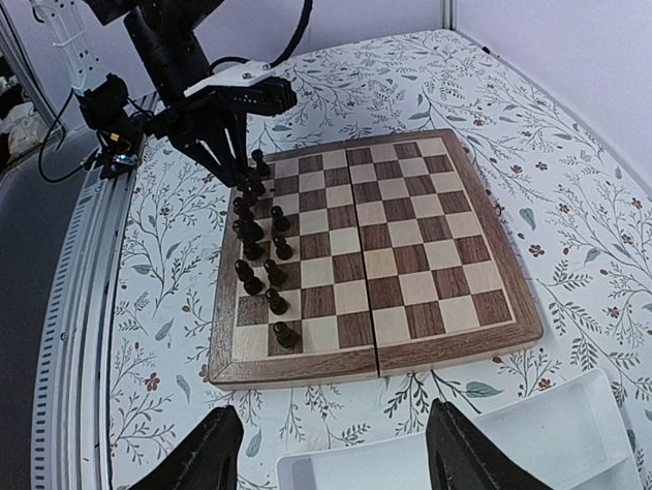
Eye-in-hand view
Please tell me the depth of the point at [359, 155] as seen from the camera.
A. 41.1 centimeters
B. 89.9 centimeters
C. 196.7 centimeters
A. 41.1 centimeters
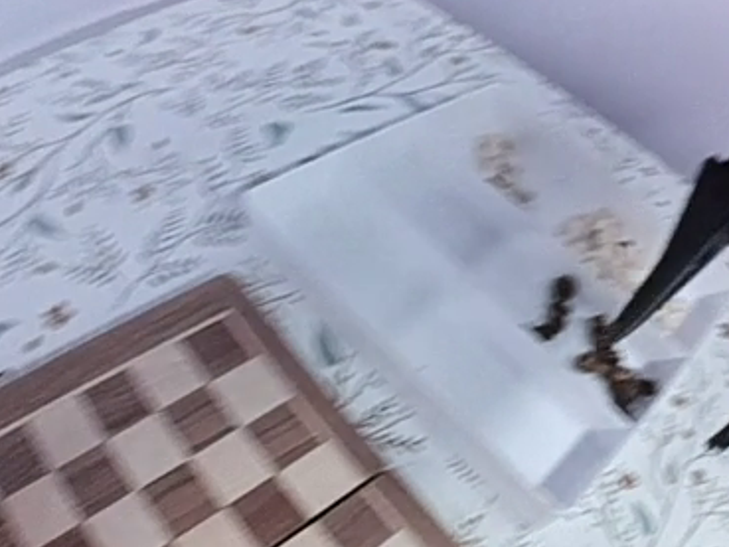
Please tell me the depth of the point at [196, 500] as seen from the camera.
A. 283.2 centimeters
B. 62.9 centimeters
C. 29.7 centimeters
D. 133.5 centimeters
C. 29.7 centimeters
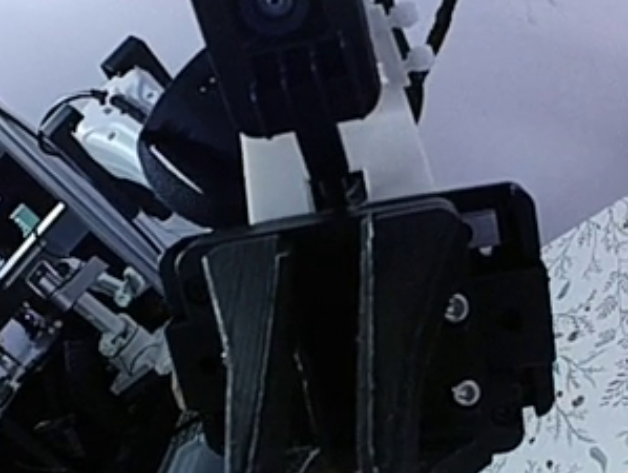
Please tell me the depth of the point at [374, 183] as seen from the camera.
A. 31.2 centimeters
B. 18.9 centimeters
B. 18.9 centimeters
